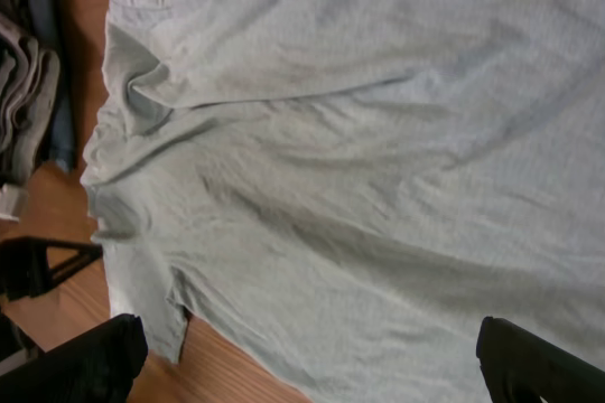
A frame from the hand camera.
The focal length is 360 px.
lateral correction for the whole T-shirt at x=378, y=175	Right.
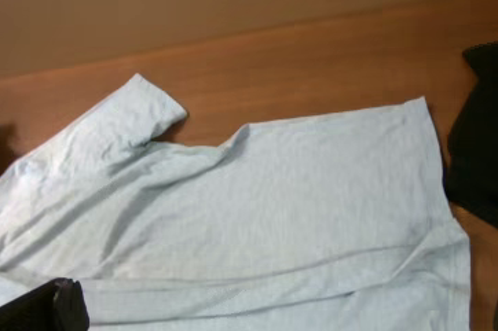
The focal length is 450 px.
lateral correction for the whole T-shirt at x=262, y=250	Left.
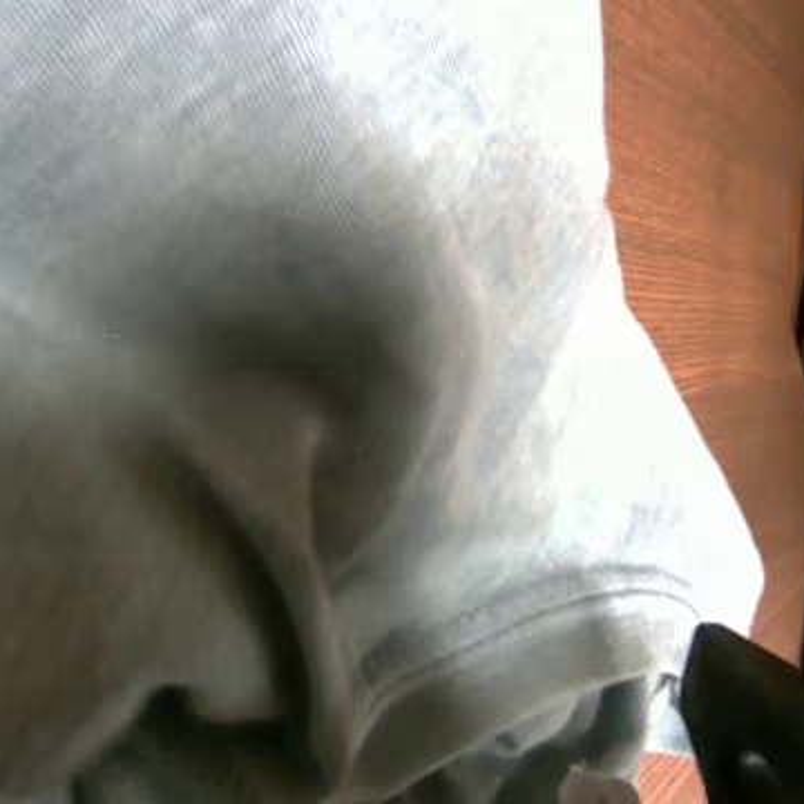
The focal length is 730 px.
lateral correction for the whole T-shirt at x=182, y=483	Left.
